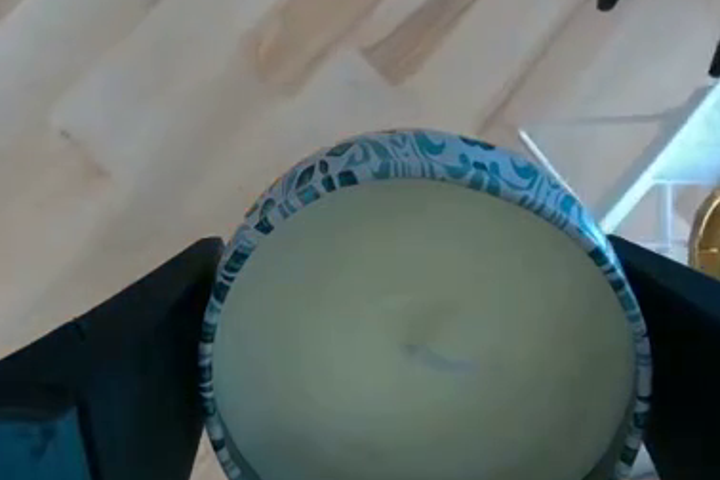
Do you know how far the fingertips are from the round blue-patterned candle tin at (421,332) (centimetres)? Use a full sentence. Distance from the claw tips to the round blue-patterned candle tin is estimated at 2.7cm.
